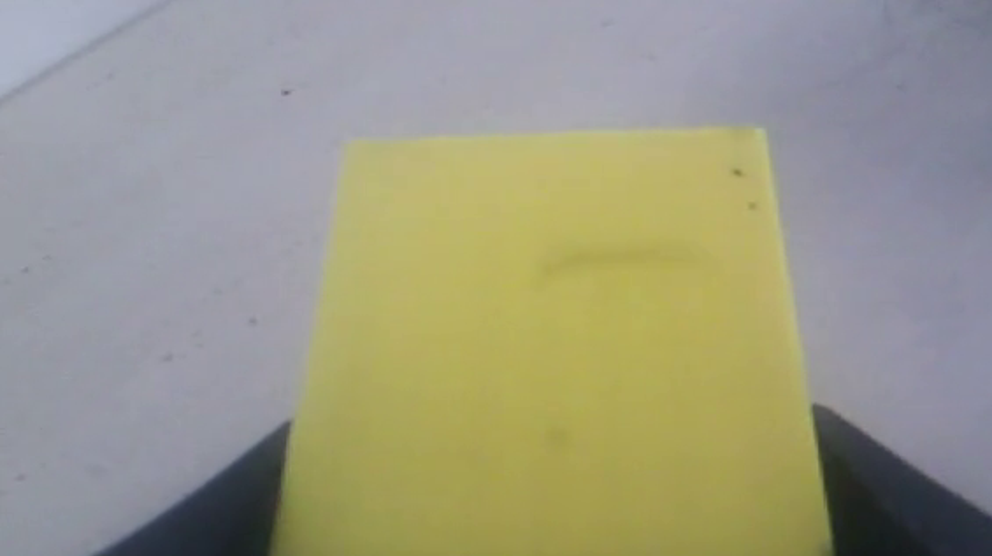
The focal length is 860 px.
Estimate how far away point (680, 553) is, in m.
0.087
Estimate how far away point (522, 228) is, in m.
0.113
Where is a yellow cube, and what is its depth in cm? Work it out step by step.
Location: (553, 370)
Opposite edges: (304, 392), (806, 392)
Apparent size = 806 - 304 = 502 px
Physical size ≈ 5.9 cm
Distance from the camera = focal length × physical size / apparent size = 860 × 5.9 / 502 = 10.1 cm
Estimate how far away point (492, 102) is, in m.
0.218
